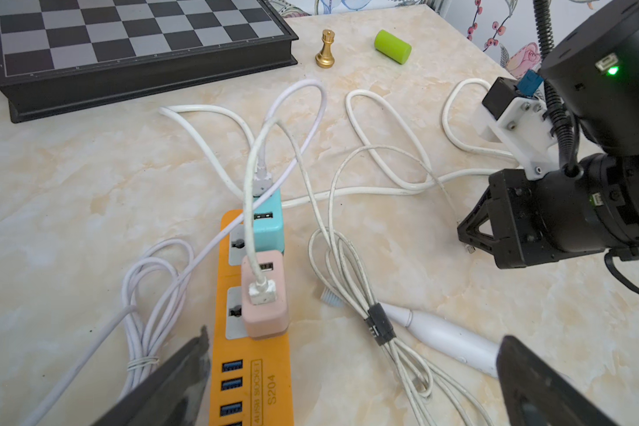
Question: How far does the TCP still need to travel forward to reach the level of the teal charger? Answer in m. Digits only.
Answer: 0.105

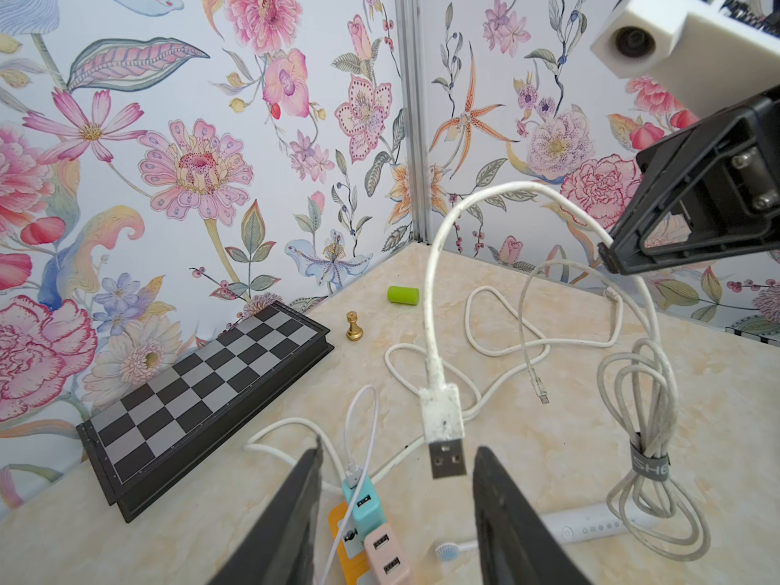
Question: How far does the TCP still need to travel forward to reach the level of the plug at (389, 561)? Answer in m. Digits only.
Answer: 0.077

